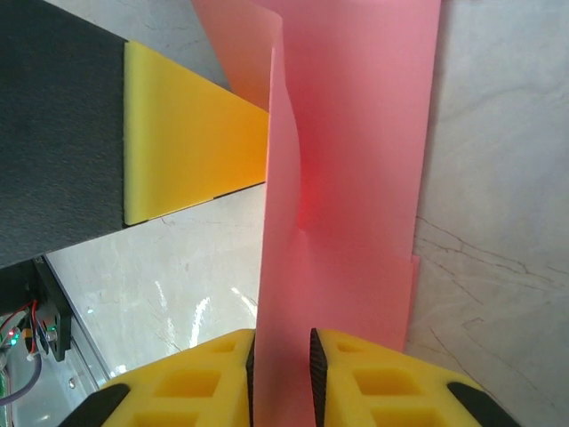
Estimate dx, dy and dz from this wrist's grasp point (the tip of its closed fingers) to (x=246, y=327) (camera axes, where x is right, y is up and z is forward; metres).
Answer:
(-0.015, -0.010, 0.048)

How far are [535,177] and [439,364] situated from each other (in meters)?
0.050

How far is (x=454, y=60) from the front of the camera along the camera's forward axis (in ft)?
0.252

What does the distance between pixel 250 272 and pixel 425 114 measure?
8.3 centimetres

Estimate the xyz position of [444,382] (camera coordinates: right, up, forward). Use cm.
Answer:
(3.0, -3.0, 6.3)

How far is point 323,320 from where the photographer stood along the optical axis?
0.344ft

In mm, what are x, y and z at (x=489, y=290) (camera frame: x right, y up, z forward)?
(47, -17, 78)

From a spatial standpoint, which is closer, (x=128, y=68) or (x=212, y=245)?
(x=128, y=68)

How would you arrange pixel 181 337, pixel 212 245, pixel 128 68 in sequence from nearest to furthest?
1. pixel 128 68
2. pixel 212 245
3. pixel 181 337

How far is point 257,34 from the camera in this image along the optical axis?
0.114 metres

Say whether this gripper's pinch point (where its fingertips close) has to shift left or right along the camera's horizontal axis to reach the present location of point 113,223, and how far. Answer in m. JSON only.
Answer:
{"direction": "left", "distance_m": 0.034}

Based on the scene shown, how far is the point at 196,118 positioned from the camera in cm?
7.2

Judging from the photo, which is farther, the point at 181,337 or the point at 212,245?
the point at 181,337

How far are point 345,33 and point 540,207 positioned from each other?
63 mm

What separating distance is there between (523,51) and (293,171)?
57mm

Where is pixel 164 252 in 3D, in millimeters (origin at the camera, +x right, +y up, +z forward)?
(-60, -19, 180)

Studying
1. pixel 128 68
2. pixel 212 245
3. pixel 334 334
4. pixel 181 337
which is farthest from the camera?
pixel 181 337

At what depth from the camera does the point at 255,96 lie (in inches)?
4.72

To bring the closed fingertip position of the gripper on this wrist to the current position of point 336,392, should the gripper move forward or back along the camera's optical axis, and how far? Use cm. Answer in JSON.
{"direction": "back", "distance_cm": 3.2}

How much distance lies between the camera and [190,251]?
0.163 meters

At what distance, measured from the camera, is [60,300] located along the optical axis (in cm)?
32.6

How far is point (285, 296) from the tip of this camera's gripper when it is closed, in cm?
1.3

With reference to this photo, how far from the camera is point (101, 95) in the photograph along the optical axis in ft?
0.206

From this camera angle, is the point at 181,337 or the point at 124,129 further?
the point at 181,337

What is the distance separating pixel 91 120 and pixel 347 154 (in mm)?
63

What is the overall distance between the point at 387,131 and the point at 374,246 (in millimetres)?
31

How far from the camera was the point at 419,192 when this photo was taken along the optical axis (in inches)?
3.38
